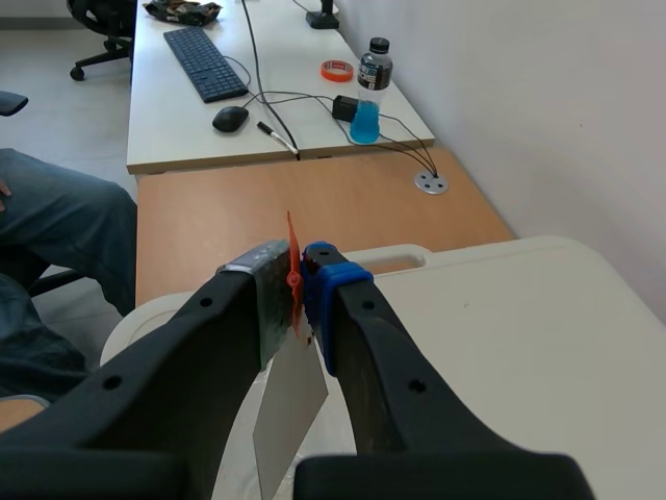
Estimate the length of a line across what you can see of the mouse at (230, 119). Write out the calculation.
Real span ≈ 7.1 cm
Edge pixels: (213, 119), (246, 119)
Span in the image = 246 - 213 = 33 px
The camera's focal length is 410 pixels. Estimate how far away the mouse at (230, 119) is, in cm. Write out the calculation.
Distance = focal length × real span / span in the image = 410 × 7.1 / 33 = 88.2 cm
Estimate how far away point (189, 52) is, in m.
1.113
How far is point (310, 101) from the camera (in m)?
1.026
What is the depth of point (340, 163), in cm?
89.2
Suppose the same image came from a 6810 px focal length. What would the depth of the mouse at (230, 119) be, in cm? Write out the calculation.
Distance = focal length × real span / span in the image = 6810 × 7.1 / 33 = 1465.2 cm
